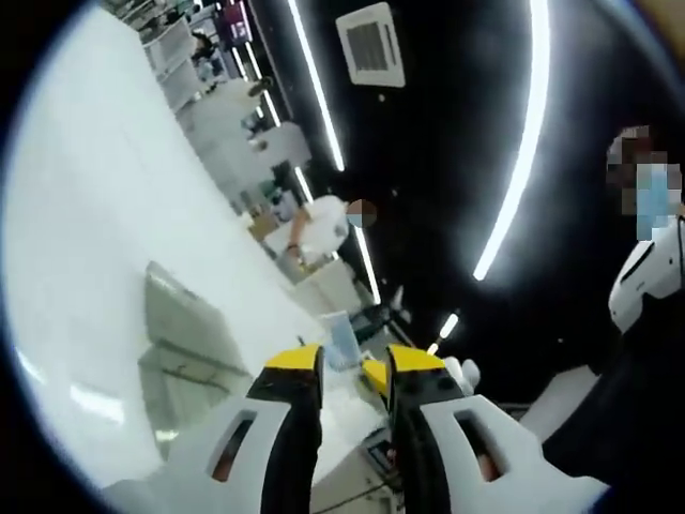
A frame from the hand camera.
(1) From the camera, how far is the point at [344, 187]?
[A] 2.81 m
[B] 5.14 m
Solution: [B]
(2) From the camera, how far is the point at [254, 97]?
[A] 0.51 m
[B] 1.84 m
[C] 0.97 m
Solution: [B]
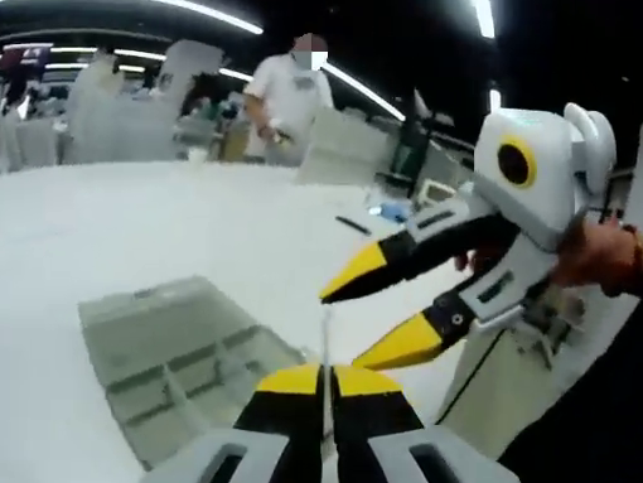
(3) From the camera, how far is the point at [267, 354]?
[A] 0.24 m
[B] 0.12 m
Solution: [A]
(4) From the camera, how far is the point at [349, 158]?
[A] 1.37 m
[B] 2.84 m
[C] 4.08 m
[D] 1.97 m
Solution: [A]
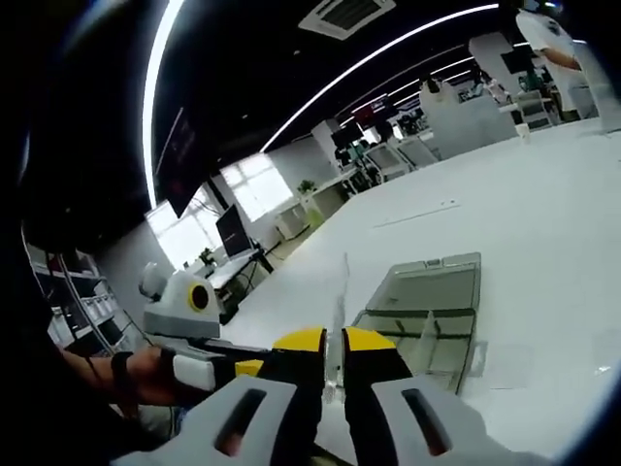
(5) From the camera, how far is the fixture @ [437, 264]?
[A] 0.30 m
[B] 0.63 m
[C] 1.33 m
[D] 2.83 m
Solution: [A]
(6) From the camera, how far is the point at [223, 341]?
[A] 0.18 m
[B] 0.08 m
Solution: [A]
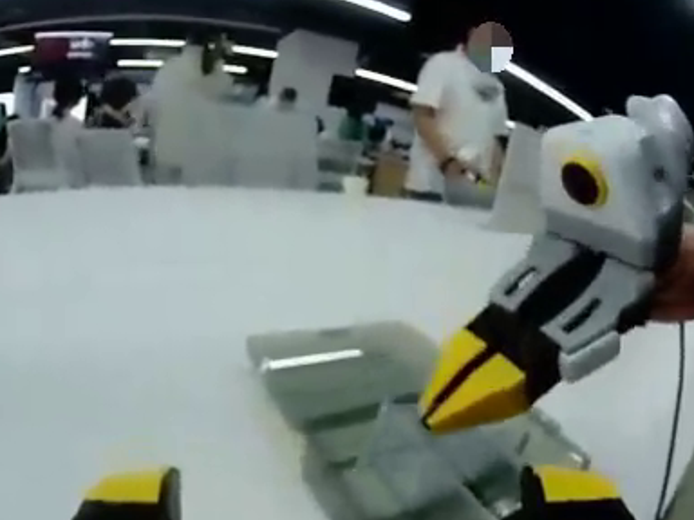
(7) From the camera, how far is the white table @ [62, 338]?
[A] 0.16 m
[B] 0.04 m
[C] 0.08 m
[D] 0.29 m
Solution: [D]
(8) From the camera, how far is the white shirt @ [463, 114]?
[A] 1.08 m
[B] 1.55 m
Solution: [B]
